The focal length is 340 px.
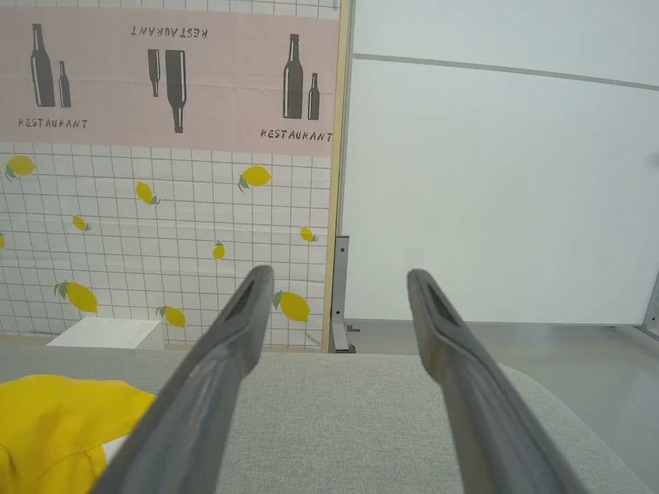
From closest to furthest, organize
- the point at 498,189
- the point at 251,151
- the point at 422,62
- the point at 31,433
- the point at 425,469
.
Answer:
the point at 31,433
the point at 425,469
the point at 251,151
the point at 422,62
the point at 498,189

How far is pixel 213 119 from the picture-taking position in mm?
803

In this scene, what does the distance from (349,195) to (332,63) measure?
1.243 feet

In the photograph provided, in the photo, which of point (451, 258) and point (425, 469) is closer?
point (425, 469)

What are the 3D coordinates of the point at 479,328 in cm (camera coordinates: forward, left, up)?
(119.3, -53.1, -28.6)

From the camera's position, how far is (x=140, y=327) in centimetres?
90.3

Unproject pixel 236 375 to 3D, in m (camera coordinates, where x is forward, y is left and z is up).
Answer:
(0.078, 0.021, -0.029)

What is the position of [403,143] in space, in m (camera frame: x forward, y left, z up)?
(1.012, -0.225, 0.311)

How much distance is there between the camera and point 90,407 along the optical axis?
0.789ft

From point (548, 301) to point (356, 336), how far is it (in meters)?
0.68

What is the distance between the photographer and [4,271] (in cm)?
89.0

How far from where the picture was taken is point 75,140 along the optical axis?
0.80 m

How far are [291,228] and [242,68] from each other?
0.39 meters

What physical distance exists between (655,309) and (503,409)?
1.58m

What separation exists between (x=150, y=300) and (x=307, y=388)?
0.71 m

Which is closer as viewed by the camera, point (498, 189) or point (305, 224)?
point (305, 224)

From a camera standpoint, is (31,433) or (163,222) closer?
(31,433)

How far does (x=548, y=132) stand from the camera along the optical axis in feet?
3.35

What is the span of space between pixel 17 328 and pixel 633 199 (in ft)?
6.35

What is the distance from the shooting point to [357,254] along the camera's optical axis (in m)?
1.10

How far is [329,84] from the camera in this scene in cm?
79.1

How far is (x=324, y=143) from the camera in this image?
82.5cm

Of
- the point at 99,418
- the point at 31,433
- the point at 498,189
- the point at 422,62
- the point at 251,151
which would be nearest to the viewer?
the point at 31,433
